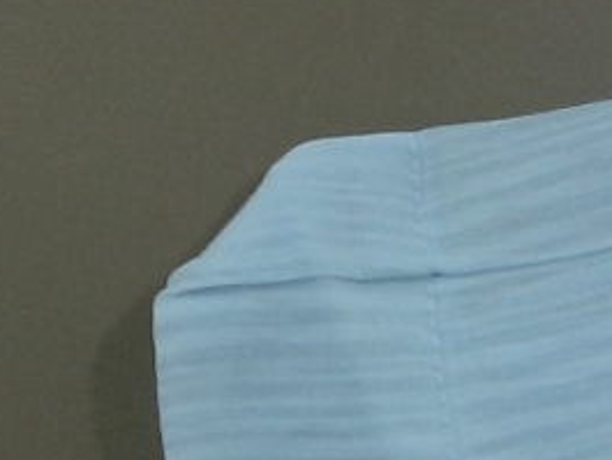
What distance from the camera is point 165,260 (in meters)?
0.182

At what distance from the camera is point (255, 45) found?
196mm

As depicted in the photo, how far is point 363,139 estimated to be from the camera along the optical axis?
7.52 inches

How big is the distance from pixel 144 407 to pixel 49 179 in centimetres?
4.3

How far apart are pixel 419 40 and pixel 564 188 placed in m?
0.038

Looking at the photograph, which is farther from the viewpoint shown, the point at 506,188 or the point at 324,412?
the point at 506,188

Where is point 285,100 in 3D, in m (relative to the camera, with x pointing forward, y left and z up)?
(0.194, 0.004, 0.023)

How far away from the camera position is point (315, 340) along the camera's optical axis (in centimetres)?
17.5

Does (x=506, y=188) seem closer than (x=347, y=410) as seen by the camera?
No

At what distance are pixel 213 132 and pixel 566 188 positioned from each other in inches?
2.50

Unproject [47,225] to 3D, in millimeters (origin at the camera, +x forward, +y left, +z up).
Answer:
(180, 44, 1)

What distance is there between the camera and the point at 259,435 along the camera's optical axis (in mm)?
170

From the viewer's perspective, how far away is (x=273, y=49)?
0.196m

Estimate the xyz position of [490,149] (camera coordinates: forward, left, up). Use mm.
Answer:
(196, -33, 15)

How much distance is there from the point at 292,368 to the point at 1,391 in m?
0.047

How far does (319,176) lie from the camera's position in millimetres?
186

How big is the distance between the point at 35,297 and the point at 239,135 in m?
0.046

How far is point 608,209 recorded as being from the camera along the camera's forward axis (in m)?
0.196

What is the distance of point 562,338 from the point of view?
18.7 centimetres
